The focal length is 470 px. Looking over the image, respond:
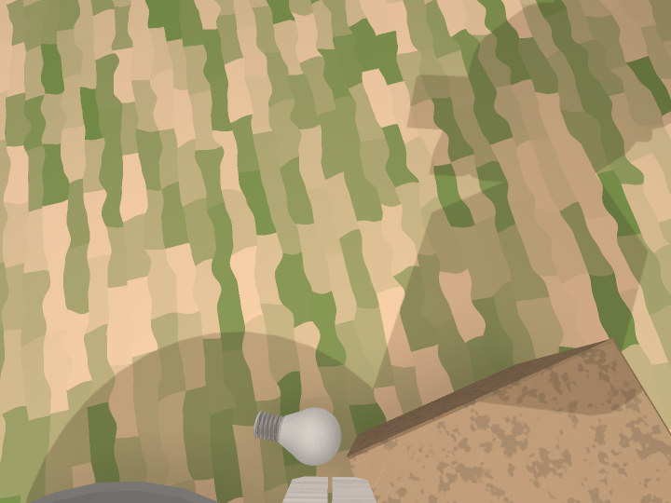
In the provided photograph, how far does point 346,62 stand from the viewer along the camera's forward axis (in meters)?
0.283

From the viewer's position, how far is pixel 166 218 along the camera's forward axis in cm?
26.1

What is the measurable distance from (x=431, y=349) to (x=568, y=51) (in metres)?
0.191

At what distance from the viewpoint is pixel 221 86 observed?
0.285 meters

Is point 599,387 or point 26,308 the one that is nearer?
point 599,387

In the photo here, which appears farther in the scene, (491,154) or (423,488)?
(491,154)

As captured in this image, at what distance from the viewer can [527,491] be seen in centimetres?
12.2

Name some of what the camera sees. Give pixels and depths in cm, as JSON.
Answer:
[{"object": "box", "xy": [527, 439], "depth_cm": 12.6}, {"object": "bulb", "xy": [302, 433], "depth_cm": 19.9}]

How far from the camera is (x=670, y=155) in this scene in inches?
9.80

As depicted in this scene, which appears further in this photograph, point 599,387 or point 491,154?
point 491,154

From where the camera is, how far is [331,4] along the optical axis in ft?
0.975

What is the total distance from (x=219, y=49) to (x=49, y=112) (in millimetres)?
110

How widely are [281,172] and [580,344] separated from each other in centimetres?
17.5

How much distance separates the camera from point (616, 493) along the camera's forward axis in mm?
121

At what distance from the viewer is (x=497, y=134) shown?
0.260 m

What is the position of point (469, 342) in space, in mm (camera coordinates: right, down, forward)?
(65, 44, 228)

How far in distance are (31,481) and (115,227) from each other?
130 millimetres

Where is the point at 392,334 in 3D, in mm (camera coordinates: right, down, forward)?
(28, 41, 232)
